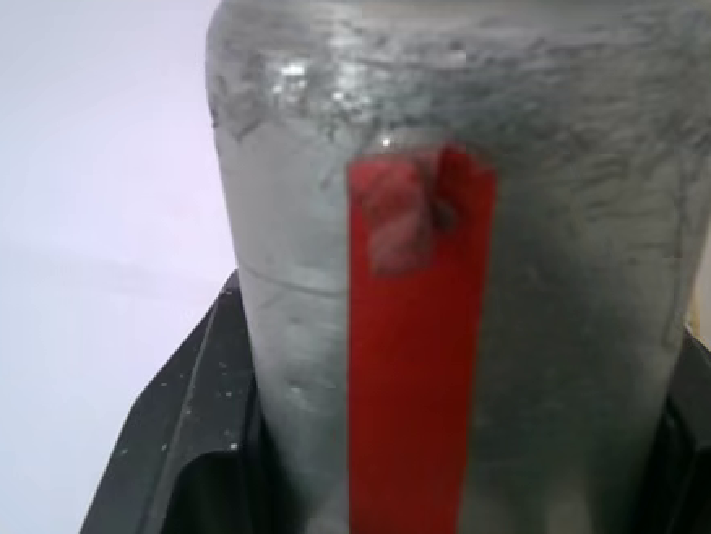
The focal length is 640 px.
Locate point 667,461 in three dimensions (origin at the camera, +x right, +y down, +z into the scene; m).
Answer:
(0.031, 0.019, 0.063)

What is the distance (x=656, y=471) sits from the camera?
0.065 m

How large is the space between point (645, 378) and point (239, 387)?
0.039 meters

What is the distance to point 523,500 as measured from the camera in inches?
2.41

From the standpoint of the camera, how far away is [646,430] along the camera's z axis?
6.3 centimetres

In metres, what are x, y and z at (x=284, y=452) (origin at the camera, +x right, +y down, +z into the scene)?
(-0.007, 0.018, 0.064)

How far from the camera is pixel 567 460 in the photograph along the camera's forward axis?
2.35 inches

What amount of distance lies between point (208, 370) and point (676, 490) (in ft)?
0.160

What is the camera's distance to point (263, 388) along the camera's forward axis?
0.063 meters

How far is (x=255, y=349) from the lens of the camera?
6.3 centimetres

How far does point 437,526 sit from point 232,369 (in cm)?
2.6

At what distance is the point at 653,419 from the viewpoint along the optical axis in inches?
2.47

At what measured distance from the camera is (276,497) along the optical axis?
0.068m

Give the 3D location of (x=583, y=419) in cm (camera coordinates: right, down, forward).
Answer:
(2.1, 1.4, 5.8)

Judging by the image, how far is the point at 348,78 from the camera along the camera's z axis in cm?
5.2

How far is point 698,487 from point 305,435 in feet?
0.126
